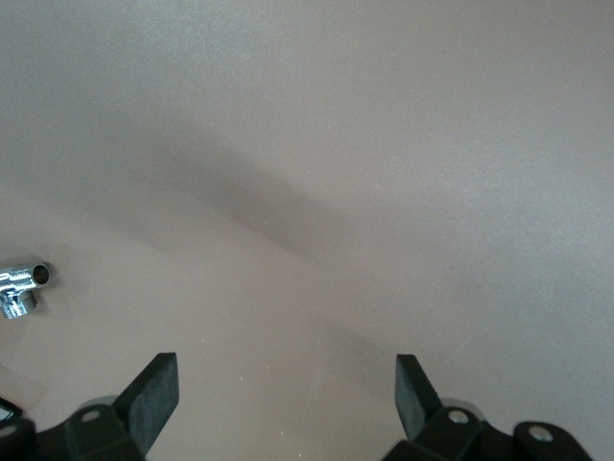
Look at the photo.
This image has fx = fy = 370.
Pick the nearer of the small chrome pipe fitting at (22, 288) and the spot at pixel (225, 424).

The small chrome pipe fitting at (22, 288)

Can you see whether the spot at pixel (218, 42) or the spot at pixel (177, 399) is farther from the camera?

The spot at pixel (218, 42)

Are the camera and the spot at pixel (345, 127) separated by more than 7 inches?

Yep

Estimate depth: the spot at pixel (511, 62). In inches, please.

Around 8.4 inches

